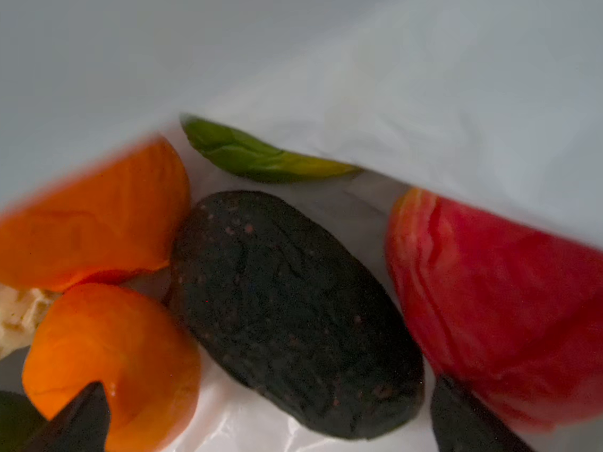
Knock the orange tangerine at (115, 355) into the mango: which way does the mango go on camera, left or right? Right.
If tape were laid horizontally from the left edge of the picture, which would it reach only using more tape, the red fruit at (540, 309) or the orange tangerine at (115, 355)? The red fruit.
If the wrist camera were aimed at the red fruit at (540, 309), which way should it pan to aim at the dark avocado, left or right? Left.
